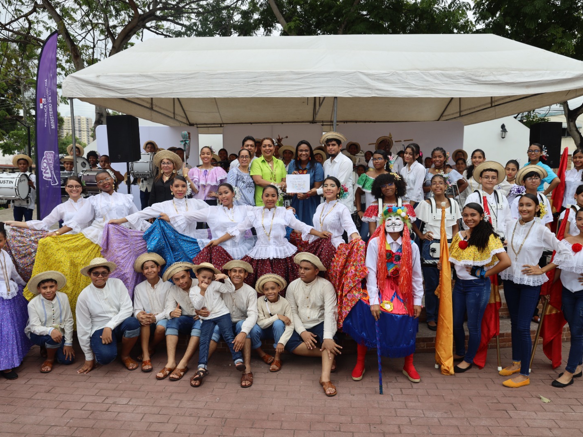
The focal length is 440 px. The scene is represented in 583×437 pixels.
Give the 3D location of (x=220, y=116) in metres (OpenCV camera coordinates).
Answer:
(-1.72, -2.48, 10.52)

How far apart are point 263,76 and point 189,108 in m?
4.47

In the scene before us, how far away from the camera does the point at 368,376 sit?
4.31 m

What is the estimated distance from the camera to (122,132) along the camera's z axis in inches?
284

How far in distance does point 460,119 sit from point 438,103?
0.79 meters

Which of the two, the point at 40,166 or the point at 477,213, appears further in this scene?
the point at 40,166

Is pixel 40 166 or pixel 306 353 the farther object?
pixel 40 166

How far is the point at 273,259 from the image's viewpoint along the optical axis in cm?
495

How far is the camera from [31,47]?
15.2 meters

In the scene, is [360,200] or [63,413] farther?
[360,200]

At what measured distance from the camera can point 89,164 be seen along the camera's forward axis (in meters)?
9.43

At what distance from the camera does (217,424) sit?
348 centimetres

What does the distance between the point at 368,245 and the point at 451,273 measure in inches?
39.7

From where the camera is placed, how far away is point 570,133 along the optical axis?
39.8 ft

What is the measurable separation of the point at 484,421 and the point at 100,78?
5903 millimetres

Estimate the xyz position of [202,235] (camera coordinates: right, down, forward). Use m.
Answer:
(-1.12, 0.21, 5.43)

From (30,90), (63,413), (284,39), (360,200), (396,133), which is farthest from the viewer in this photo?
(30,90)

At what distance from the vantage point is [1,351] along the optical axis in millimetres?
4254

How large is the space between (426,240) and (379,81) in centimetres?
224

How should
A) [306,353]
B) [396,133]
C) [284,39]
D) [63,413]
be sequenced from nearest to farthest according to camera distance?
[63,413] < [306,353] < [284,39] < [396,133]

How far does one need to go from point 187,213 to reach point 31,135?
82.7 ft

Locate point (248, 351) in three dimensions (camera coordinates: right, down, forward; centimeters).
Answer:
(-43, 132, 431)

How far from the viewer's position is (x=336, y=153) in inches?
232
